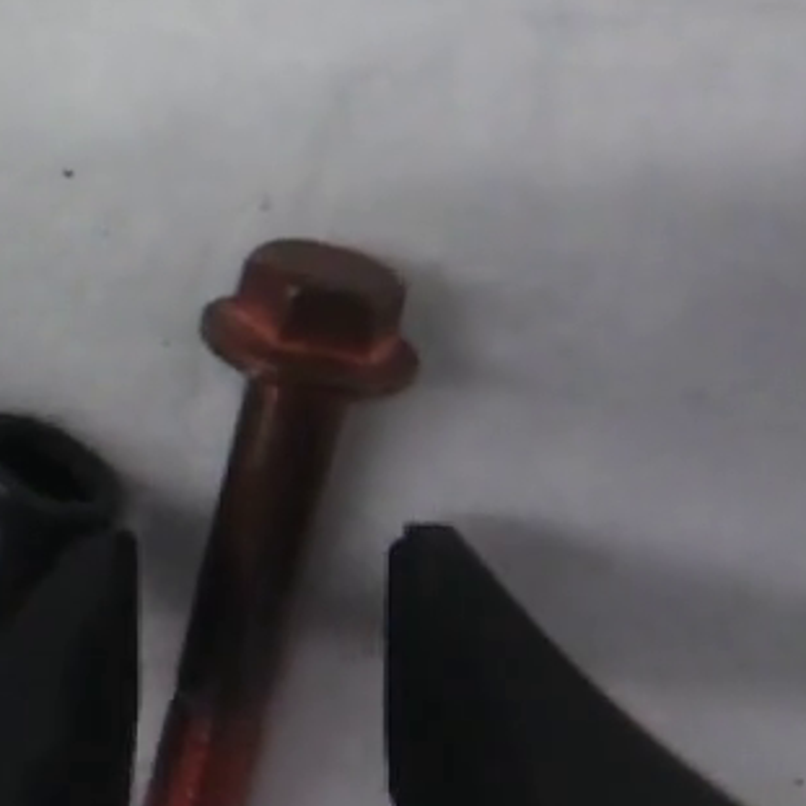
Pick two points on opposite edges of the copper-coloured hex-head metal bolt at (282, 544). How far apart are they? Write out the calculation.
True span ≈ 5.5 cm
Opposite edges: (250, 786), (323, 244)
Span in pixels = √((323 - 250)² + (786 - 244)²) = 547 px
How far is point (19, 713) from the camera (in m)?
0.08
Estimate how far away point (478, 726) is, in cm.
7.8
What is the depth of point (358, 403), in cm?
13.1
